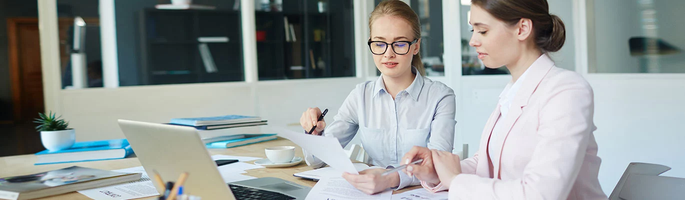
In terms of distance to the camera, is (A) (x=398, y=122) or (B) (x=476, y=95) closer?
(A) (x=398, y=122)

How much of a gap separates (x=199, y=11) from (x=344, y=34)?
219cm

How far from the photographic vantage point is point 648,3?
2803 millimetres

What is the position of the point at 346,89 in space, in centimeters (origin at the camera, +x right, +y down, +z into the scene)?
(3, -9, 442)

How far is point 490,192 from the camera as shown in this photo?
105 cm

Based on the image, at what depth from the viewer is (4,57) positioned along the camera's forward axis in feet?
31.1

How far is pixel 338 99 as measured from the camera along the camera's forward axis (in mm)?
4395

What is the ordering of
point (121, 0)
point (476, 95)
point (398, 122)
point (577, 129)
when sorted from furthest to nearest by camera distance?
point (121, 0), point (476, 95), point (398, 122), point (577, 129)

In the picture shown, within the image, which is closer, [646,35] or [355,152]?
[355,152]

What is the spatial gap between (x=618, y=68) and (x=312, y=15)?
251 centimetres

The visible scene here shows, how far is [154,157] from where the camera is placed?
3.68ft

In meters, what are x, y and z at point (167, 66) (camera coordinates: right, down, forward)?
(-1.89, -0.36, 5.85)

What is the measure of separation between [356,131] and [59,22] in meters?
2.42

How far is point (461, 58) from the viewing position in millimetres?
3787

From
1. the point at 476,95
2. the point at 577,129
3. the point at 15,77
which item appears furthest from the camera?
the point at 15,77

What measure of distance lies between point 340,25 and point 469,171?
11.1 feet

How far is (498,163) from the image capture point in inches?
46.9

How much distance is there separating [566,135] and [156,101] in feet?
10.4

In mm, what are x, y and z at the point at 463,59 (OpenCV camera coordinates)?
(844, -285, 3783)

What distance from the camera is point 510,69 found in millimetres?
1263

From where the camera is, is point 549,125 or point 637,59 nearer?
point 549,125

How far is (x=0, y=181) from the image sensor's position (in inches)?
57.0

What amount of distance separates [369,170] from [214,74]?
492cm
